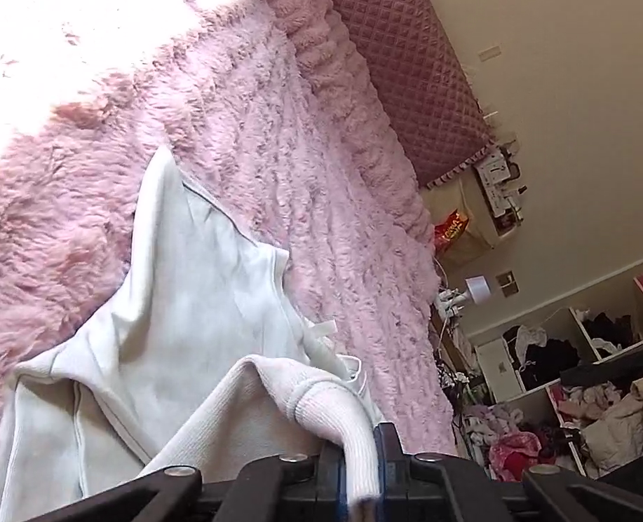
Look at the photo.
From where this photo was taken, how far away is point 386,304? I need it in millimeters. 1063
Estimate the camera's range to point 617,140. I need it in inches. 93.2
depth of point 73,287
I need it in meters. 0.239
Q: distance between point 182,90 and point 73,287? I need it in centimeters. 30.8
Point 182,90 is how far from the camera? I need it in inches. 19.2
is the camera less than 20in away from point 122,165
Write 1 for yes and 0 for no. 1
